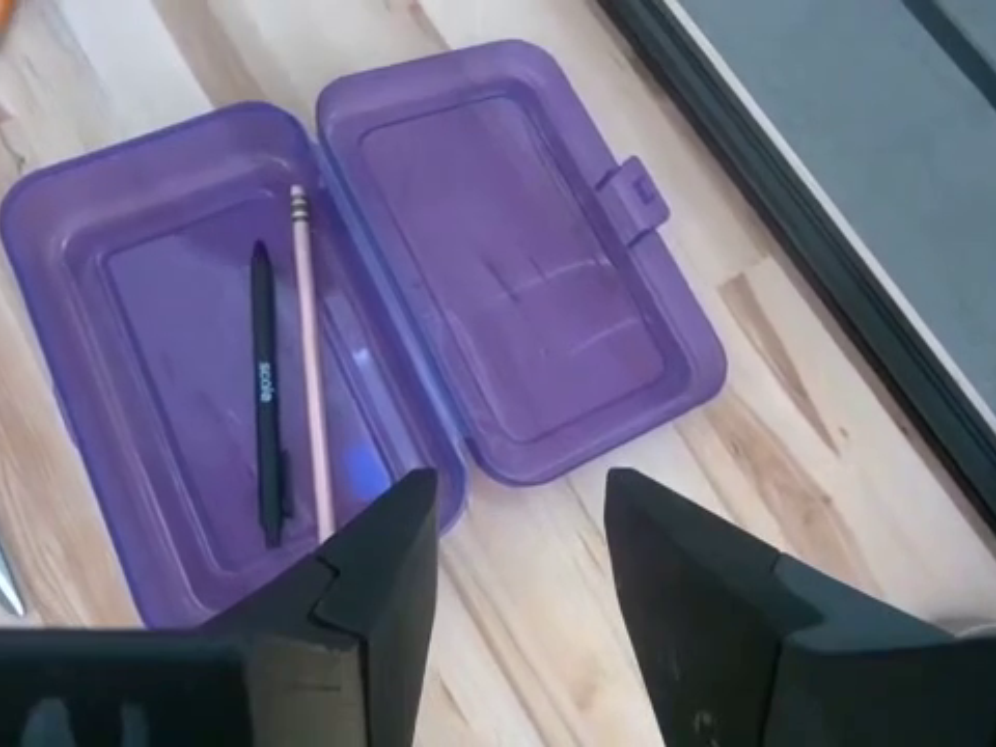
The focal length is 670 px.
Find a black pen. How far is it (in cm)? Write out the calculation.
Position in the image: (274, 507)
Endpoints: (257, 243), (276, 546)
Size in the image = √((276 − 257)² + (546 − 243)²) = 304 px
Real size ≈ 14.5 cm
Distance from the camera = focal length × real size ÷ size in the image = 670 × 14.5 ÷ 304 = 32.0 cm
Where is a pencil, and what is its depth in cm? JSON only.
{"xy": [324, 511], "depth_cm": 29.7}
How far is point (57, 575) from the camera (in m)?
0.286
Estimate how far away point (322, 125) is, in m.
0.326
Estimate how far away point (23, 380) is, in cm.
30.6
